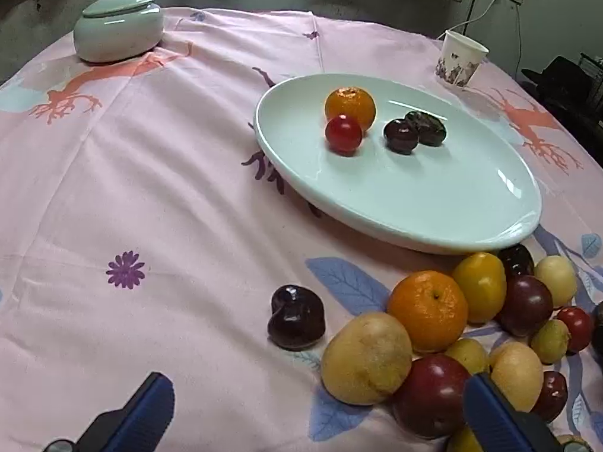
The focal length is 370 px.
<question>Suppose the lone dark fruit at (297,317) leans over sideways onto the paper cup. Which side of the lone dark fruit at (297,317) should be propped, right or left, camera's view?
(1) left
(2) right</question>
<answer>(2) right</answer>
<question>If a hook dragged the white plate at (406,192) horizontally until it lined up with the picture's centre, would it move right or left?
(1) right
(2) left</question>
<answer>(2) left</answer>
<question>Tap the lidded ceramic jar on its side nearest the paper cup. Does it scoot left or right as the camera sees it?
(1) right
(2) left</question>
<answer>(2) left</answer>
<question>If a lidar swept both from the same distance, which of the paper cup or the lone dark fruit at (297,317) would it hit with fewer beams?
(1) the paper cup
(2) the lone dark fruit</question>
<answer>(2) the lone dark fruit</answer>
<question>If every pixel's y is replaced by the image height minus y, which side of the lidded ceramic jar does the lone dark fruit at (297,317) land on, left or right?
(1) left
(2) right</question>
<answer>(2) right</answer>
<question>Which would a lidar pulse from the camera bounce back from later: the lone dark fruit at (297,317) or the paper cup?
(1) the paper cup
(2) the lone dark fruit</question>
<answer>(1) the paper cup</answer>
